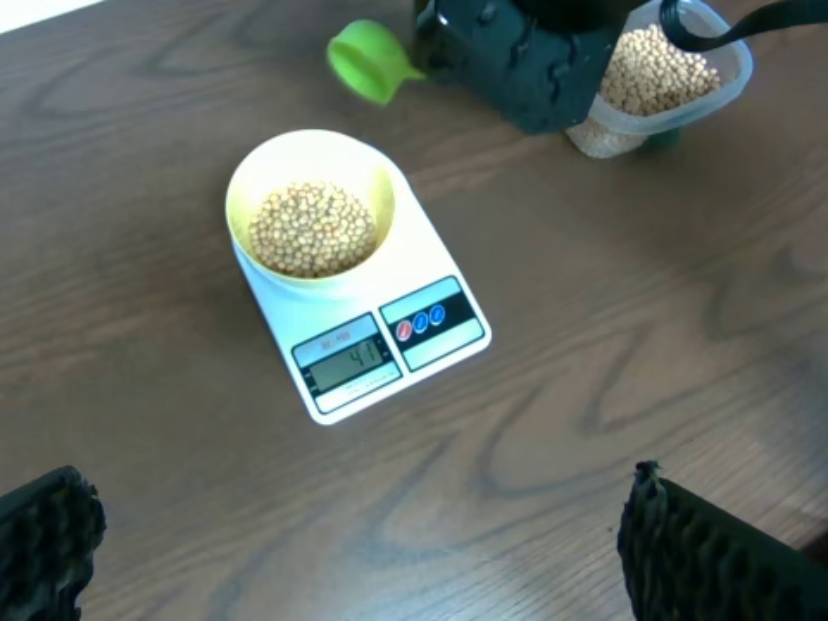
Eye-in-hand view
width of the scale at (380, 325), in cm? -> 15.0
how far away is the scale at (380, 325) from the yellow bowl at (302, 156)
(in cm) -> 13.8
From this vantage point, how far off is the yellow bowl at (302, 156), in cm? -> 41.5
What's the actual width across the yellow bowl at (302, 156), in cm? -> 11.7
